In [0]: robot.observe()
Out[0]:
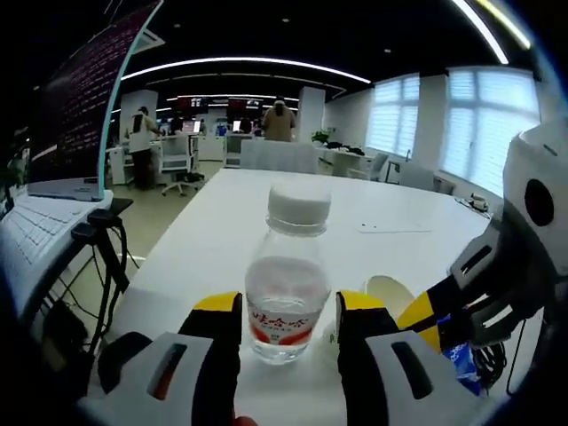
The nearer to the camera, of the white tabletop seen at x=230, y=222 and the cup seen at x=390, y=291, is the cup.
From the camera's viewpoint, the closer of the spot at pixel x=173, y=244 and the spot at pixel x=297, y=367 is the spot at pixel x=297, y=367.
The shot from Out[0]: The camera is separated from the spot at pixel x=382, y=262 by 32.5 cm.
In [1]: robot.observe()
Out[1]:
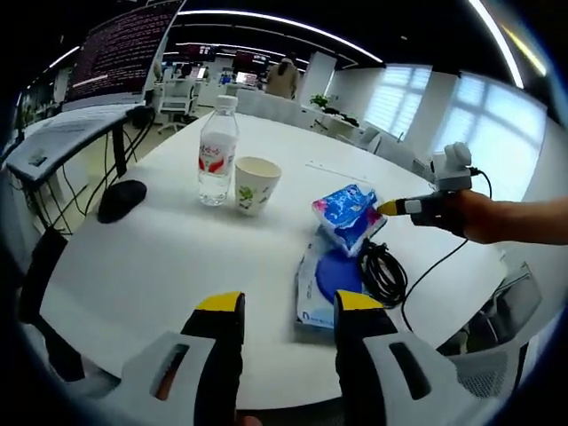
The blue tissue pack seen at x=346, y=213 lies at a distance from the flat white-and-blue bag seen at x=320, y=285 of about 12.7 cm.
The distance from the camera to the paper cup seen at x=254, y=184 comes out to 26.3 cm.
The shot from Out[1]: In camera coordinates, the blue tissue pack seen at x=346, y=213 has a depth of 29.4 cm.
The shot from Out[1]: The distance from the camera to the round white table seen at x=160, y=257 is 18.7 cm.
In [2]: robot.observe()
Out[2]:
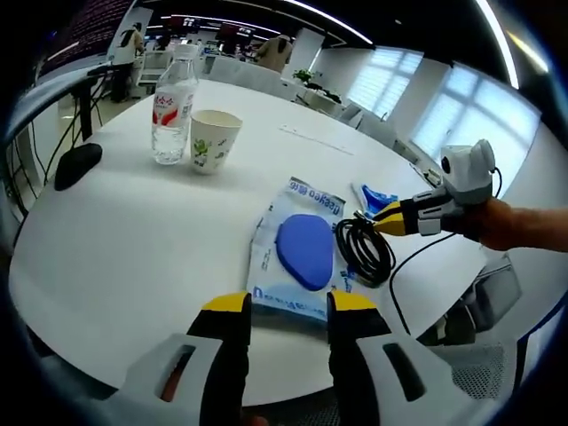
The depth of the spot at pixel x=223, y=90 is 65.7 cm.
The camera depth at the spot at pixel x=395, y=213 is 23.8 cm.
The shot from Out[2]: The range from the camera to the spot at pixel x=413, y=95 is 218.2 cm.
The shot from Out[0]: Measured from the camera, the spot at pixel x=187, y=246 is 30.4 cm away.
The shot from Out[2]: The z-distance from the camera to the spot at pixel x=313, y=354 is 13.4 cm.
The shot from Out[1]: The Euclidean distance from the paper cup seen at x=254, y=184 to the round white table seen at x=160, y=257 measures 16.6 cm.
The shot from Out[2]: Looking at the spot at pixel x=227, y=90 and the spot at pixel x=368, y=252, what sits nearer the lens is the spot at pixel x=368, y=252.
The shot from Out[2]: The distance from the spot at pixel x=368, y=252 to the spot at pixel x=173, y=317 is 25.0 cm.
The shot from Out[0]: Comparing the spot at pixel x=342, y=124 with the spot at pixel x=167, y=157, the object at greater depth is the spot at pixel x=342, y=124.
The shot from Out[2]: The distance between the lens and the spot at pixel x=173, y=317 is 11.1 cm.
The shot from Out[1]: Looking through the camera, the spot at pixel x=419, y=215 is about 24.2 cm away.
